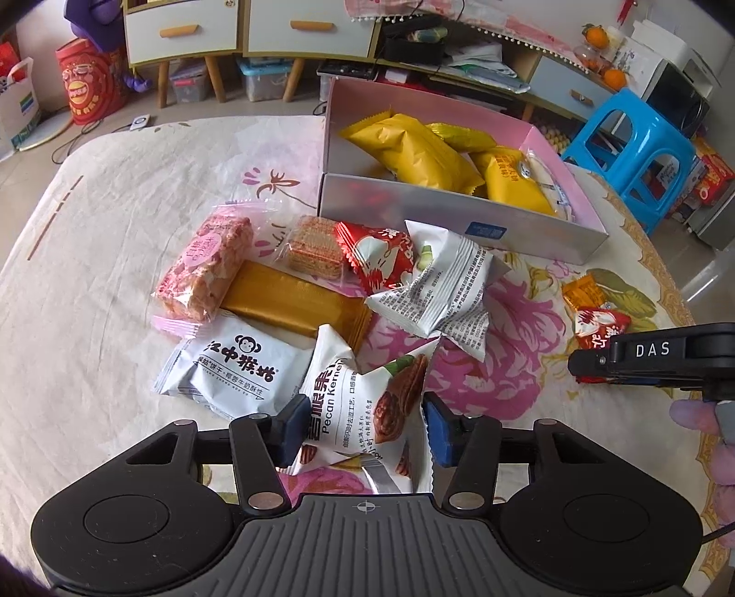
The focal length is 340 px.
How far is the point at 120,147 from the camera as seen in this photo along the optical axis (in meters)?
0.263

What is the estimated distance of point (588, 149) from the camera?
39.87 inches

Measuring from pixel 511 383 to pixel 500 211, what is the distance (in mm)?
121

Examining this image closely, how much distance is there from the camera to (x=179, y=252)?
214mm

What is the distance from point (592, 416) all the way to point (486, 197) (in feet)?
0.674

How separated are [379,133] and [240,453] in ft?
0.836

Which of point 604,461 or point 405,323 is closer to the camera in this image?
point 604,461

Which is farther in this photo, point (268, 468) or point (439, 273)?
point (439, 273)

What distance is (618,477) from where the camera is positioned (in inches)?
2.24

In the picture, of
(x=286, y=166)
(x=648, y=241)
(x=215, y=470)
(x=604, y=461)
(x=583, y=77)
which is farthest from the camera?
(x=583, y=77)

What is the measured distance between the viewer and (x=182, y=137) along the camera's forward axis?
0.280 m

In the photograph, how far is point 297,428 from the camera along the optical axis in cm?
11.2

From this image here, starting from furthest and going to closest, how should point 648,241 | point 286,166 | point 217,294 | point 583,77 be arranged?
point 583,77 → point 648,241 → point 286,166 → point 217,294

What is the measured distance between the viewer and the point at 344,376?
132 mm

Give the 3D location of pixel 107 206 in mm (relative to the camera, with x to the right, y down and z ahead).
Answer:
(-226, -97, 223)

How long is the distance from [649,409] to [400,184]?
27.5 centimetres

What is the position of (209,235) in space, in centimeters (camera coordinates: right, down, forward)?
(-9.7, -5.1, 19.0)

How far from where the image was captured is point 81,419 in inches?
5.66

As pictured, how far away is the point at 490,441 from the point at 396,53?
1.096 m

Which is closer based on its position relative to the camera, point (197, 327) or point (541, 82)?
point (197, 327)

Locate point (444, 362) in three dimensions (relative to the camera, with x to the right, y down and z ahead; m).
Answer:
(0.046, 0.027, 0.204)

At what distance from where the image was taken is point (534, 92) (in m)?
0.903

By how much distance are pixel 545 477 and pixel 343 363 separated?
0.093 metres
